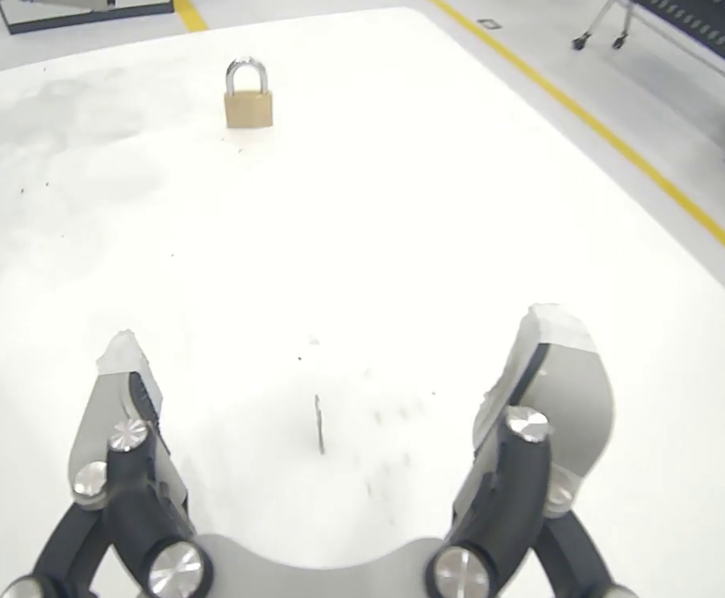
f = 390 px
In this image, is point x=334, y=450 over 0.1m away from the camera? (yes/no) Yes
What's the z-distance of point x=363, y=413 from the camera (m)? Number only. 0.234
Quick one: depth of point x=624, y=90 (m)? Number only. 2.393
